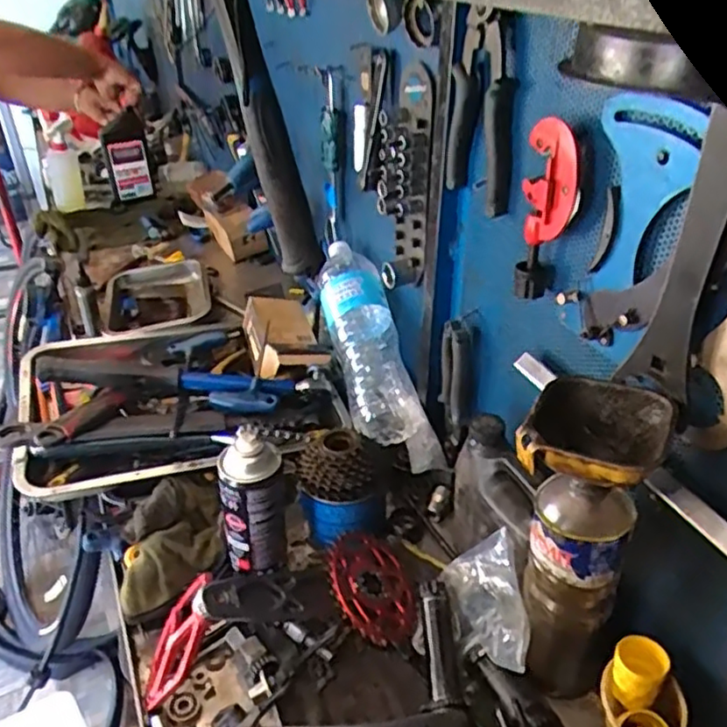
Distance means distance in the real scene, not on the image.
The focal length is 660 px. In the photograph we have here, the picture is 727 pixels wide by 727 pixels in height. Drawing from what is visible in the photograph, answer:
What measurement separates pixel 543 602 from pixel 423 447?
276 millimetres

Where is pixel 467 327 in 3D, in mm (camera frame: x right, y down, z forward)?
(116, -41, 740)

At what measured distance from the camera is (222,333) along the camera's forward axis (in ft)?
3.287

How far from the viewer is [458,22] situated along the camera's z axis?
611 millimetres

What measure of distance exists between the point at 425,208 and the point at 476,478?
32.9cm

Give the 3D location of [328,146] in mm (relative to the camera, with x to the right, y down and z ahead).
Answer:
(-53, -321, 983)

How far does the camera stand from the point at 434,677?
0.605 meters

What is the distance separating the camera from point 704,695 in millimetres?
529

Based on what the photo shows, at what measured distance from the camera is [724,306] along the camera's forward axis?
0.439 m

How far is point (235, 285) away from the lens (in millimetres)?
1407

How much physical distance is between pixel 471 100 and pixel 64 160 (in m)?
1.386

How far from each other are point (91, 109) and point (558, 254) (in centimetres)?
169.1

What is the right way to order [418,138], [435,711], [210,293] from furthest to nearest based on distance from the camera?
[210,293] > [418,138] > [435,711]

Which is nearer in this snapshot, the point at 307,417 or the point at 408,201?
the point at 408,201

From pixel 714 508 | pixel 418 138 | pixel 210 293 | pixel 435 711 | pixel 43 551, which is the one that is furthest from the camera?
pixel 43 551

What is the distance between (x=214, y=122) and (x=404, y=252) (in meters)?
1.020

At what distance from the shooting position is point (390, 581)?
71.6cm

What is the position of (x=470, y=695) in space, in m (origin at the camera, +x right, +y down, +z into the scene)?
(0.101, 0.312, 0.624)

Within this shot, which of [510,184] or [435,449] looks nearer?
[510,184]

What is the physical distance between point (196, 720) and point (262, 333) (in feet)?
1.687

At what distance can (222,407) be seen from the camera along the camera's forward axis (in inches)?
33.07

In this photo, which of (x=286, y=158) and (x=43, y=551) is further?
(x=43, y=551)

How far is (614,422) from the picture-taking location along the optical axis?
502mm
